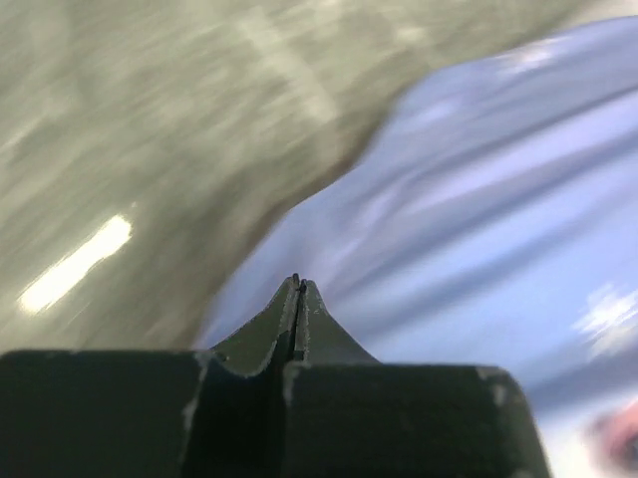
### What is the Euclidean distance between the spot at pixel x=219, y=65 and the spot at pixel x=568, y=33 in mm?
Roughly 245mm in a straight line.

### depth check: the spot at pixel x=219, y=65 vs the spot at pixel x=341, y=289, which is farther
The spot at pixel x=219, y=65 is further.

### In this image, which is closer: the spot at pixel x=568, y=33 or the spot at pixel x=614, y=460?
The spot at pixel x=614, y=460, it seems.

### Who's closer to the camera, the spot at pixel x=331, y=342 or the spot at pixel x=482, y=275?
The spot at pixel x=331, y=342, I think.

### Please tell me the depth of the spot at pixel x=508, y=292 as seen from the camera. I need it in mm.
Around 179mm.

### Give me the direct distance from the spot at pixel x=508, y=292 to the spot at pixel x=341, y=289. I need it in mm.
About 77mm.

